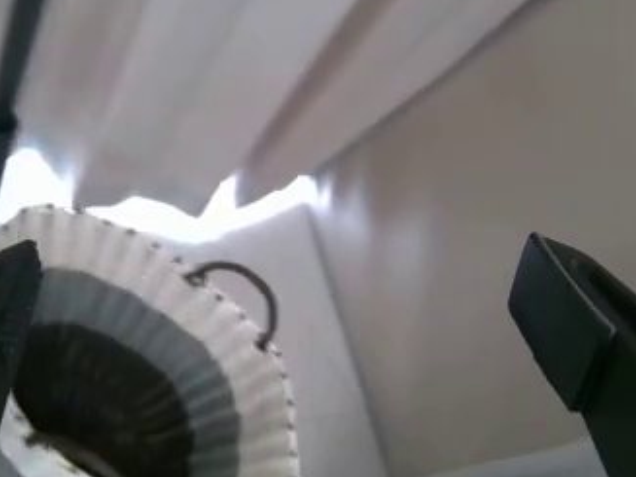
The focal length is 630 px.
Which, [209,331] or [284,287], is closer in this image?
[209,331]

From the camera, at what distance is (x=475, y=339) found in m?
1.321

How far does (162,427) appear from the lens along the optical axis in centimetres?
104.5

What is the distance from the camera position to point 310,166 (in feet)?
4.954

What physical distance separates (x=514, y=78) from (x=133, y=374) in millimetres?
909

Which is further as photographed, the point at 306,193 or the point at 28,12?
the point at 306,193

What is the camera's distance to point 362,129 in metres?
1.437

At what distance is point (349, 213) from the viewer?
1.608 metres

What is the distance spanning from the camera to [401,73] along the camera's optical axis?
125.4cm

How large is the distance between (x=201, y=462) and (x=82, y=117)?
24.23 inches

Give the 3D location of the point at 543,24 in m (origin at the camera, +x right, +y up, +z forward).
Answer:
(0.413, 0.397, 1.248)

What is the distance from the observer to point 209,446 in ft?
3.265

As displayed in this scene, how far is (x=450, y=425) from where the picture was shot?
1353 millimetres

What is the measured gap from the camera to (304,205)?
64.42 inches

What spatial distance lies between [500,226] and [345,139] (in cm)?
39.4

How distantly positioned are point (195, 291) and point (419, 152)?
0.754 m

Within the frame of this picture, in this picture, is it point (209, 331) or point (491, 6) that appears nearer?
point (209, 331)

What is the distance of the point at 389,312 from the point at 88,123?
806 millimetres

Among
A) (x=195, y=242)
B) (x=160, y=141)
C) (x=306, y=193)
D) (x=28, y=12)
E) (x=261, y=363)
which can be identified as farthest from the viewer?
(x=306, y=193)

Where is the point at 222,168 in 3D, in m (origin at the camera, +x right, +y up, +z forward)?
(-0.197, 0.143, 1.282)

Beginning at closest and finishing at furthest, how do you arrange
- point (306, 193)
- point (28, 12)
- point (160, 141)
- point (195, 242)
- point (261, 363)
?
1. point (28, 12)
2. point (261, 363)
3. point (160, 141)
4. point (195, 242)
5. point (306, 193)

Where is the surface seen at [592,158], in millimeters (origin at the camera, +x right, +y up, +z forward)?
(470, 137, 1164)

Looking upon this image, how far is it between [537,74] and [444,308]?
494 millimetres
